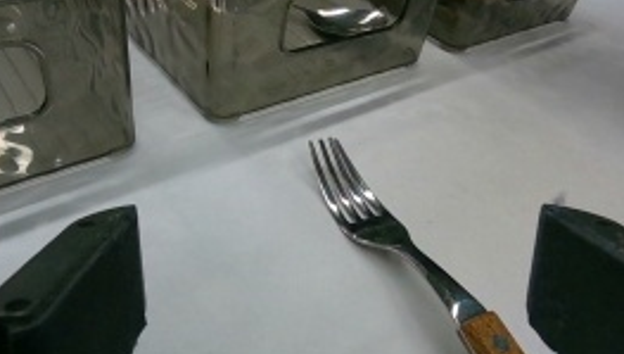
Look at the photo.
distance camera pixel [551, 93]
Roughly 32.8 centimetres.
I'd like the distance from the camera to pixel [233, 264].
I'd estimate 19.1 centimetres.
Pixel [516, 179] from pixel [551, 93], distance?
Approximately 10.1 centimetres.
